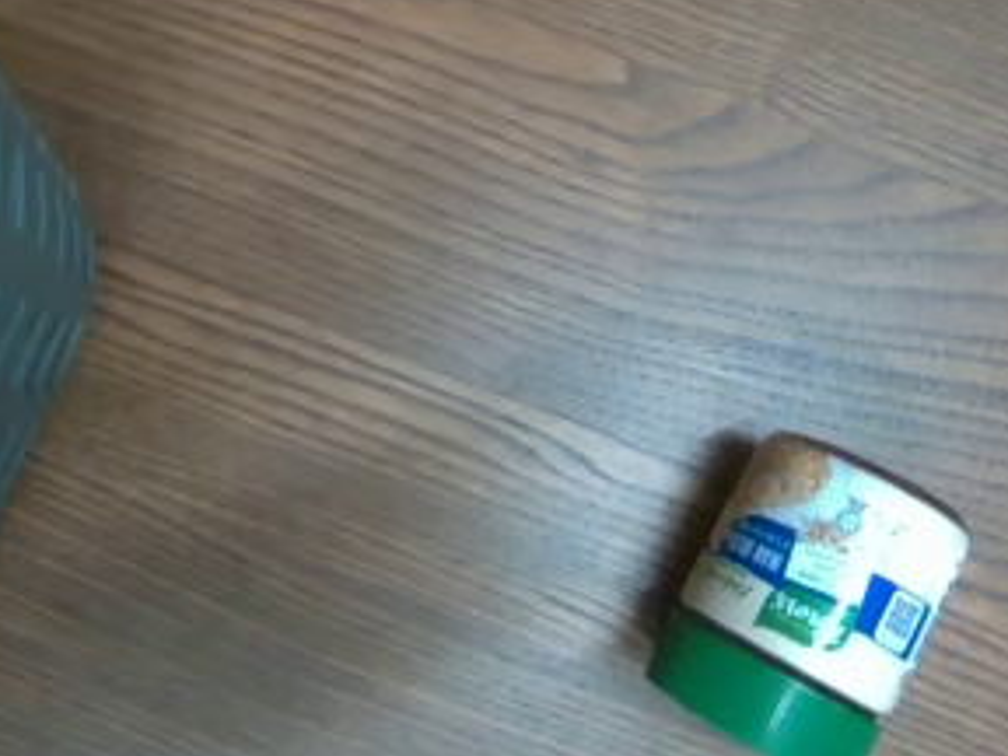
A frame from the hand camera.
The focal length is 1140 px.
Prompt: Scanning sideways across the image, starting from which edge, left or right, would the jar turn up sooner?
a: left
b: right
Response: b

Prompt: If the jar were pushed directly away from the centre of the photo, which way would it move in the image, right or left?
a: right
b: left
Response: a

